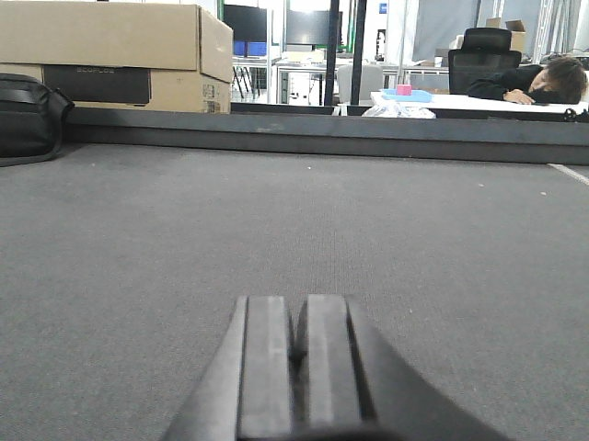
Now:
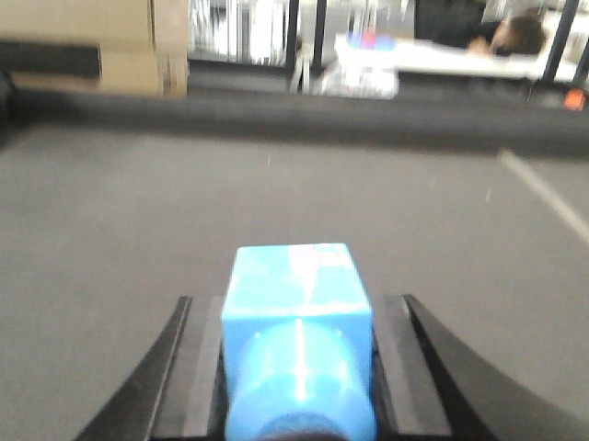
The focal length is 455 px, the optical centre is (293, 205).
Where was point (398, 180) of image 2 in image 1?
[445, 183]
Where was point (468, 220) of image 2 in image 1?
[524, 213]
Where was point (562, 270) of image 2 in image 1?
out of view
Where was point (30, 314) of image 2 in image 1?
[68, 273]
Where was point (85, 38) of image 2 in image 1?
[136, 57]
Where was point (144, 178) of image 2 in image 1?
[186, 179]
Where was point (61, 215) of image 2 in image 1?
[104, 203]
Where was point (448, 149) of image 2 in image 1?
[495, 161]
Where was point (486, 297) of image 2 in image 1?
[553, 274]
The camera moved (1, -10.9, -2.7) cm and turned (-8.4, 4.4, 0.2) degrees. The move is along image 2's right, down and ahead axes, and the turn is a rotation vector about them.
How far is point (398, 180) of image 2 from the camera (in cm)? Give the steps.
In image 1: (445, 183)
Lens distortion: small
With the camera's turn undone = (445, 183) rotated by (8.4, -4.4, -0.2) degrees = (409, 116)
Disparity in y = 116 - 180 = -64 px
Pixels from centre = 116 - 205 = -89 px
Depth = (focal length * move down - pixels from centre * move ahead) / disparity = (455 * (-10.9) - (-89) * (-2.7)) / (-64) = (-4959.5 - 240.3) / (-64) = -5199.8 / (-64) = 81.2 cm
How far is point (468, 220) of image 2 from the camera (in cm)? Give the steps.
In image 1: (524, 213)
Lens distortion: small
With the camera's turn undone = (524, 213) rotated by (8.4, -4.4, -0.2) degrees = (483, 146)
Disparity in y = 146 - 220 = -74 px
Pixels from centre = 146 - 205 = -59 px
Depth = (focal length * move down - pixels from centre * move ahead) / disparity = (455 * (-10.9) - (-59) * (-2.7)) / (-74) = (-4959.5 - 159.3) / (-74) = -5118.8 / (-74) = 69.2 cm
